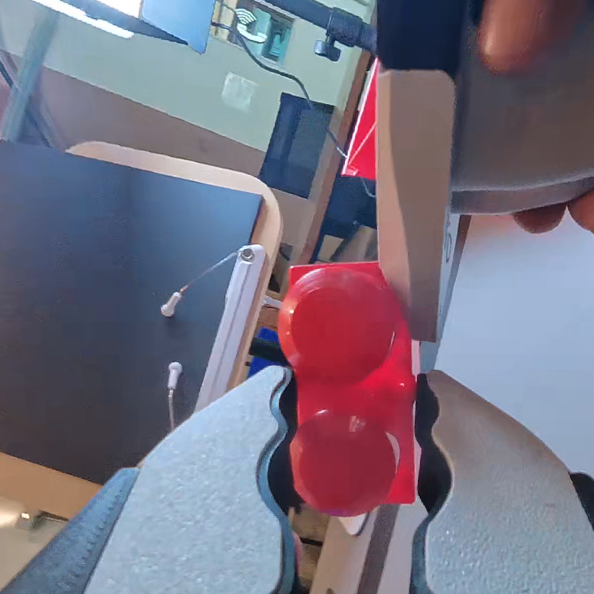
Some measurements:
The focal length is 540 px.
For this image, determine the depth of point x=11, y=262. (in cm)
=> 56.2 cm.
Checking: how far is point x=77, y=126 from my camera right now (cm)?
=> 515.1 cm.
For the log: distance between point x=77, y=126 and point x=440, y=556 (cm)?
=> 554.3 cm.
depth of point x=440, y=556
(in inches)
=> 2.7 in.
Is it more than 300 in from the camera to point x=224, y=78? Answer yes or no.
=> No.
